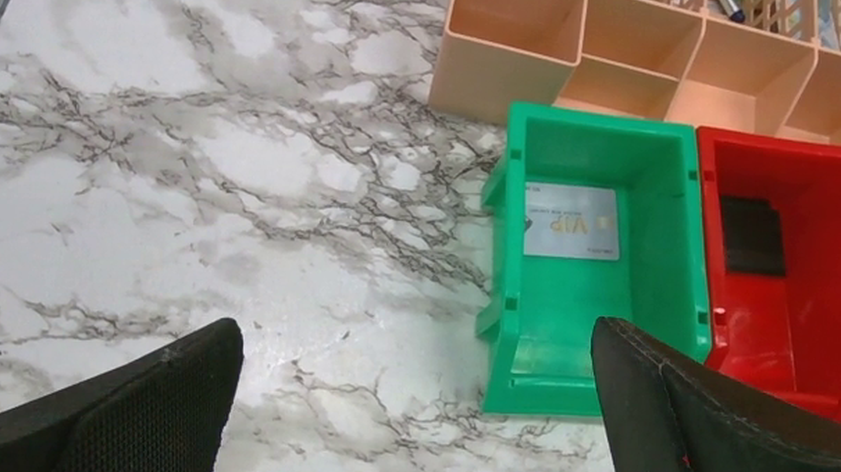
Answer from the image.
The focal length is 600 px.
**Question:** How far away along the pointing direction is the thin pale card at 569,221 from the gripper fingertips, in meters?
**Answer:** 0.207 m

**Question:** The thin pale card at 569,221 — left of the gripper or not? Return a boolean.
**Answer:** false

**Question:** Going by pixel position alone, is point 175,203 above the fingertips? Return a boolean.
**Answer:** true

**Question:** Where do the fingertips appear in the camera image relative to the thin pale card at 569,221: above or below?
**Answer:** below

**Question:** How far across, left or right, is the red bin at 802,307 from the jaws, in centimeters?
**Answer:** 26.0 cm right

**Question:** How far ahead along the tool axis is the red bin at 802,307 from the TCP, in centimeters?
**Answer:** 15.9 cm

